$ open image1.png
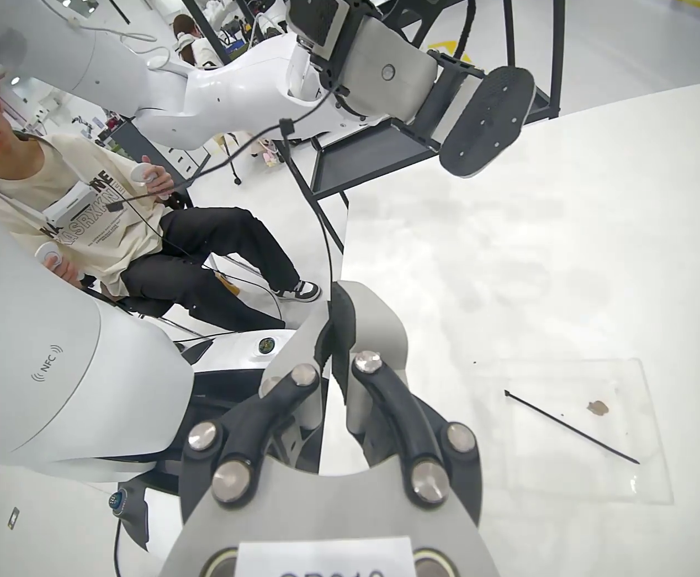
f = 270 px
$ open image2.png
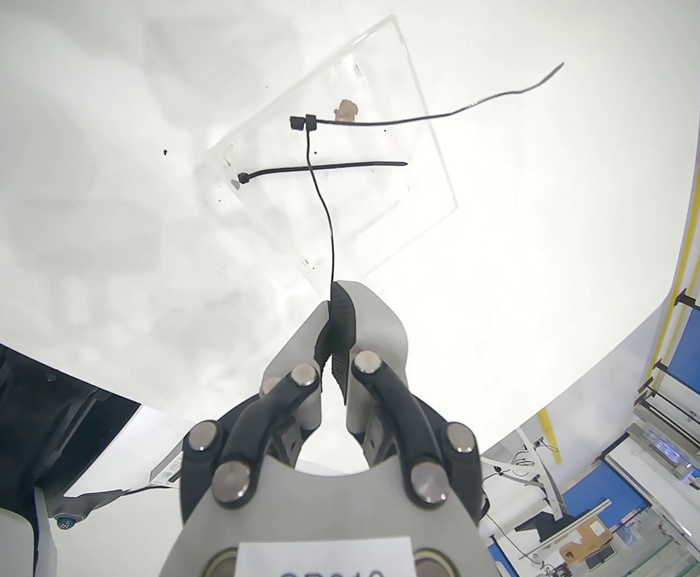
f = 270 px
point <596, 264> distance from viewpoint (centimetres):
32.7
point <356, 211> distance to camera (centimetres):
18.5
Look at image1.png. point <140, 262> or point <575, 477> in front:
point <575, 477>
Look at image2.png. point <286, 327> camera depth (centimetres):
20.7
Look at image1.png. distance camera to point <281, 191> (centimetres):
157.2
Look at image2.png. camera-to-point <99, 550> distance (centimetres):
115.0
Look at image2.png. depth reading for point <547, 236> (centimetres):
27.0
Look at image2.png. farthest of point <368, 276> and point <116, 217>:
point <368, 276>
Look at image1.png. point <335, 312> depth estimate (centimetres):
10.1
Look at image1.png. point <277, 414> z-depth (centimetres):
7.3
